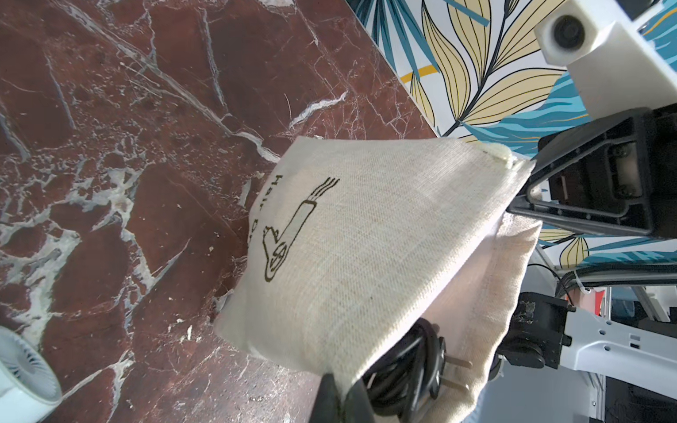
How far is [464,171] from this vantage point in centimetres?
13.4

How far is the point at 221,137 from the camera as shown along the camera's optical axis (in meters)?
0.343

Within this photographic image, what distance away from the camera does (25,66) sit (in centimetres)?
26.0

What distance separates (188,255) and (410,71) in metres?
0.522

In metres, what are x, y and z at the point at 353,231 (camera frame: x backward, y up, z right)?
(-0.126, -0.008, 0.006)

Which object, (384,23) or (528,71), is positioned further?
(384,23)

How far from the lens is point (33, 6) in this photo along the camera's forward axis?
0.271 metres

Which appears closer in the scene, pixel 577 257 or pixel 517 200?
pixel 517 200

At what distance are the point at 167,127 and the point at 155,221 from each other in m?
0.095

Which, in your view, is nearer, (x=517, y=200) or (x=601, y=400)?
(x=517, y=200)

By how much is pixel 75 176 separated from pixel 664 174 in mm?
423

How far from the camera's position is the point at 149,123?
1.000ft

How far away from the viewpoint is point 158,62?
32.0 cm

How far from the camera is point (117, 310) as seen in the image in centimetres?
26.0

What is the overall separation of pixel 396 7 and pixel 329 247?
557 mm

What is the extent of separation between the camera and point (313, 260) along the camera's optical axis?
0.126 metres

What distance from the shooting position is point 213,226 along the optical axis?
318 mm

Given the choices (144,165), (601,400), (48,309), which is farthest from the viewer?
(601,400)

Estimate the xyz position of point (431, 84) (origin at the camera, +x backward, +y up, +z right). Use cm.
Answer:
(-60.1, 23.8, 18.7)

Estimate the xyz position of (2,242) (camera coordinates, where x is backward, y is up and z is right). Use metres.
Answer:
(-0.230, -0.023, -0.259)

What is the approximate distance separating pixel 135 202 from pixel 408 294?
0.938ft

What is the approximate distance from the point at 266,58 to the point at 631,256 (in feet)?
2.641

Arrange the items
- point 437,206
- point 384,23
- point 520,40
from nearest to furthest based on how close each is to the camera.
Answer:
point 437,206 → point 520,40 → point 384,23
